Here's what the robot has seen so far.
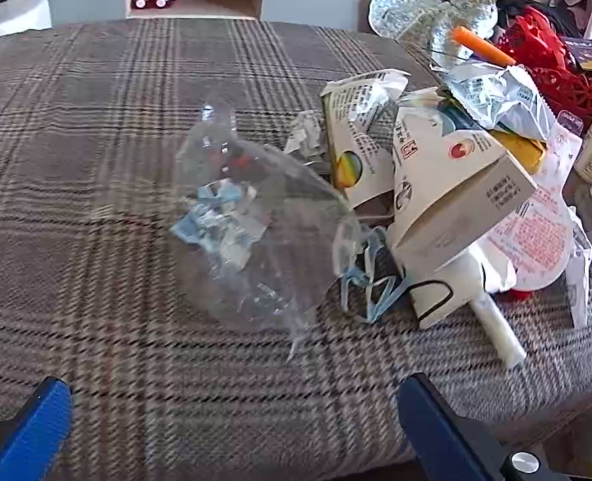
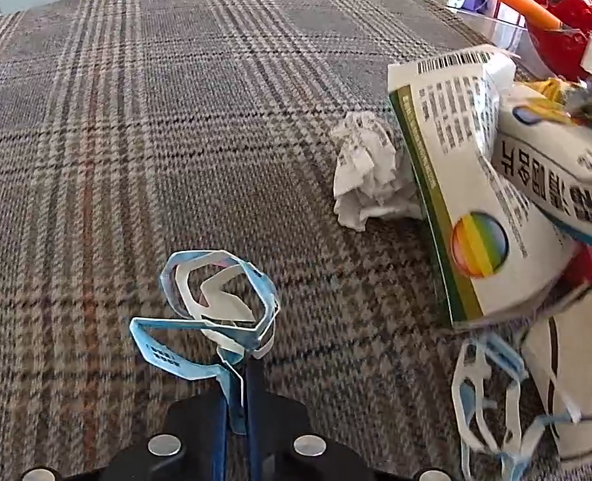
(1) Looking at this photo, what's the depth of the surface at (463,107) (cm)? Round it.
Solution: about 13cm
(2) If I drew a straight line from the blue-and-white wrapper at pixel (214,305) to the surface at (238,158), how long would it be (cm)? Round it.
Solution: about 9cm
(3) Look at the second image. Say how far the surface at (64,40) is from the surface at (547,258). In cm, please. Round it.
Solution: about 34cm
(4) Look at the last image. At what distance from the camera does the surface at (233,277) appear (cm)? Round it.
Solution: about 13cm
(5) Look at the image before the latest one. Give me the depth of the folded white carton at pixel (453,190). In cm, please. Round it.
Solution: about 16cm
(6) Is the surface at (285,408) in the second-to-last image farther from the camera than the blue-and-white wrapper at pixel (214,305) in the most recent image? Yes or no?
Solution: yes
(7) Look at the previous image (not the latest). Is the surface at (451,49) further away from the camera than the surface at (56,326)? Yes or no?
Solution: yes
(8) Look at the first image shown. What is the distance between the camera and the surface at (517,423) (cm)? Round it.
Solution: about 20cm
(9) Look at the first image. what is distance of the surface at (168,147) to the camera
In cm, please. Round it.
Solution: about 28cm
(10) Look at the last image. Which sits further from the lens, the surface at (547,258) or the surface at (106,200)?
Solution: the surface at (106,200)
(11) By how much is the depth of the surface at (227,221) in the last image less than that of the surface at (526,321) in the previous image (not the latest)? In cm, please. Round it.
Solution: 7cm
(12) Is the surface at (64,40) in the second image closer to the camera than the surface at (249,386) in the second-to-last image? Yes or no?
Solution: no
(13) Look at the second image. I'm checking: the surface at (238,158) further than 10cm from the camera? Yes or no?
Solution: yes
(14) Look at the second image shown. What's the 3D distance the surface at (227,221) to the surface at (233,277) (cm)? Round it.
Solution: about 4cm
